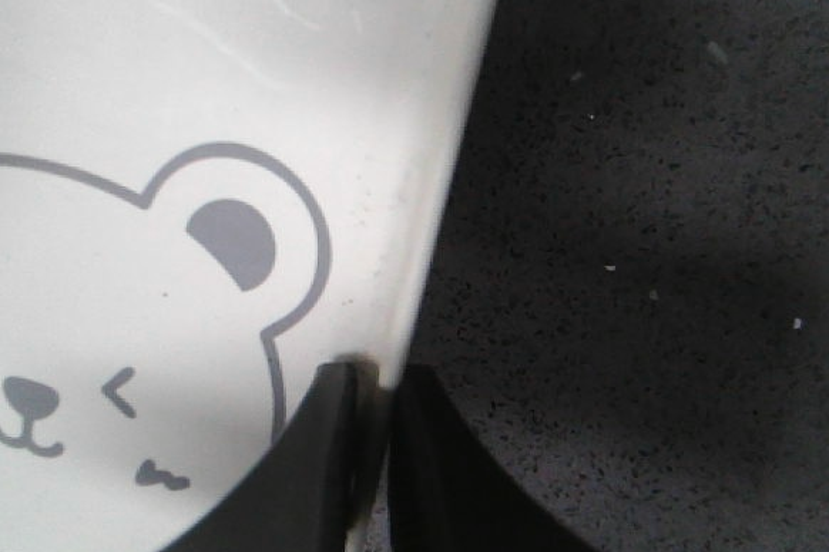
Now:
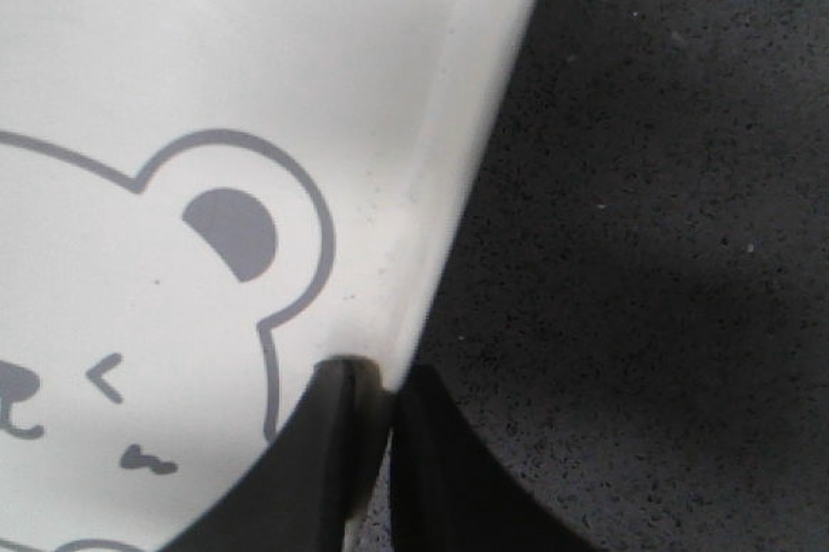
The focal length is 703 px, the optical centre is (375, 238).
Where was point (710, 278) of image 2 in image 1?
[748, 366]
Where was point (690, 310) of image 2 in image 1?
[721, 407]
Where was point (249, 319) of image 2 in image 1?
moved
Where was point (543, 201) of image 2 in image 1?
[536, 262]
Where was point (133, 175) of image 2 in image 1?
moved
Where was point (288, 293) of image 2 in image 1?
moved
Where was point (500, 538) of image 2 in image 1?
on the gripper
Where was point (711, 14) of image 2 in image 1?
[762, 19]
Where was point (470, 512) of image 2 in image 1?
on the gripper
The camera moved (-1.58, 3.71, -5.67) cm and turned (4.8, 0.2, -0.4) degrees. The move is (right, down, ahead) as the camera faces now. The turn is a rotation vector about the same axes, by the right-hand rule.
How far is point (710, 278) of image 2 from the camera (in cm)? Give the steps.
In image 1: (748, 366)
Lens distortion: small
Without the rotation = (748, 366) rotated by (-4.8, -0.2, 0.4) degrees = (751, 430)
Parallax in y = 430 - 278 = 152 px
Pixels from centre = 430 - 238 = 192 px
Depth = (focal length * move down - pixels from centre * move ahead) / parallax = (703 * 3.71 - 192 * (-5.67)) / 152 = (2608.13 - (-1088.64)) / 152 = 3696.77 / 152 = 24.3 cm
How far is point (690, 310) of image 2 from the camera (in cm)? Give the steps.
In image 1: (721, 407)
Lens distortion: small
Without the rotation = (721, 407) rotated by (-4.8, -0.2, 0.4) degrees = (725, 473)
Parallax in y = 473 - 310 = 163 px
Pixels from centre = 473 - 238 = 235 px
Depth = (focal length * move down - pixels from centre * move ahead) / parallax = (703 * 3.71 - 235 * (-5.67)) / 163 = (2608.13 - (-1332.45)) / 163 = 3940.58 / 163 = 24.2 cm
